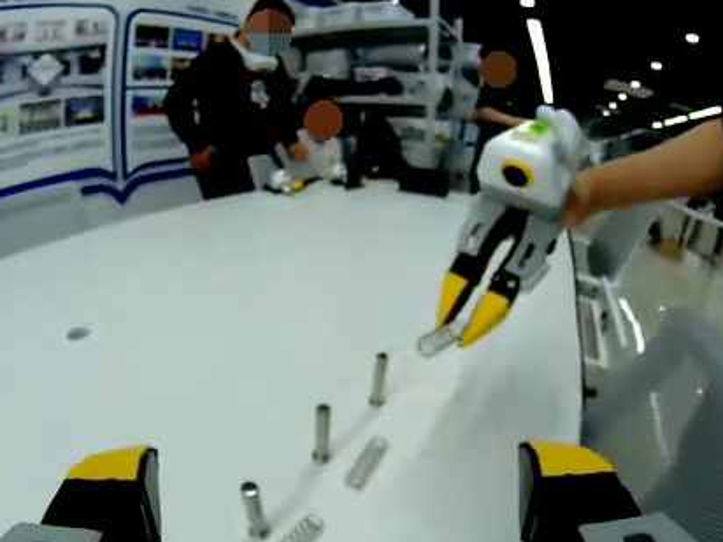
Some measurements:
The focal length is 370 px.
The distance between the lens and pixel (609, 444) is 276 mm.
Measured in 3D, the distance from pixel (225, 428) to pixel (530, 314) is 484 mm.
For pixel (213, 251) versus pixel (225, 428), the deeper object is pixel (213, 251).
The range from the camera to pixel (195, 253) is 723 mm.
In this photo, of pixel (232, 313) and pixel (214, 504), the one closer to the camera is pixel (214, 504).
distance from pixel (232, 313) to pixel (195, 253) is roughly 288 mm
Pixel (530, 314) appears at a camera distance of 563 mm.
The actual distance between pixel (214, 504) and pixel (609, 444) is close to 358 mm.
